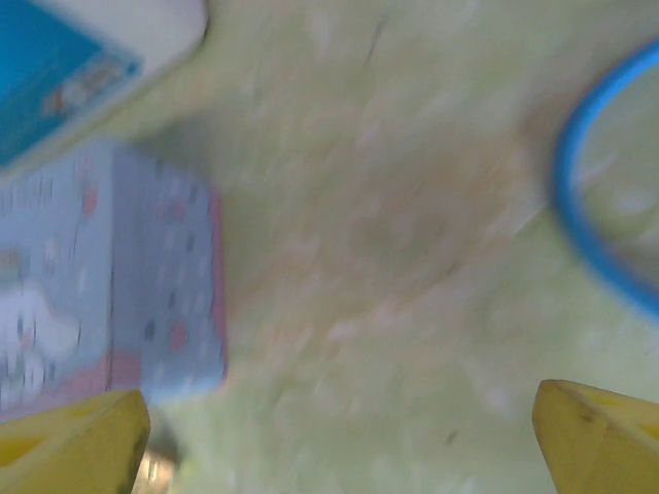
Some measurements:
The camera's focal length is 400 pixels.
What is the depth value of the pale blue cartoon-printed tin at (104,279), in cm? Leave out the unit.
17.1
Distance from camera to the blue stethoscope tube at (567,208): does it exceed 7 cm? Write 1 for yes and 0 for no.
1
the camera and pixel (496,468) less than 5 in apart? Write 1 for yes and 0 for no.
0
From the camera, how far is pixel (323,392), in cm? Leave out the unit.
19.8
